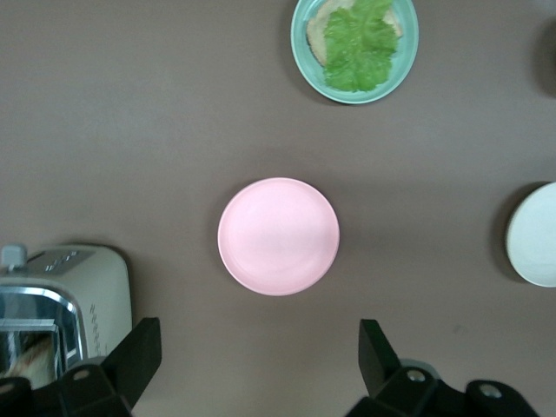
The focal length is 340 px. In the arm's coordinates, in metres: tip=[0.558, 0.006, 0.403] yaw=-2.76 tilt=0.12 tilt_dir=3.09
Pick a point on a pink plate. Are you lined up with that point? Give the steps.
Pink plate: pixel (279, 230)
Where the gripper would land: (249, 217)
Error right in the picture ~ 0.050 m
Error up in the picture ~ -0.025 m
Picture right, in the arm's axes = (cos(yaw), sin(yaw)) = (cos(-2.76), sin(-2.76)) = (-0.928, -0.372)
Picture up, in the arm's axes = (-sin(yaw), cos(yaw)) = (0.372, -0.928)
Move = error right * picture right + error up * picture up = 0.050 * (-0.928, -0.372) + (-0.025) * (0.372, -0.928) = (-0.056, 0.005) m
Goal = tip + move = (0.558, 0.006) + (-0.056, 0.005) = (0.502, 0.011) m
Distance to move = sqrt((-0.056)**2 + 0.005**2) = 0.056 m
Lined up (within 0.02 m)? 0.056 >= 0.02, so no
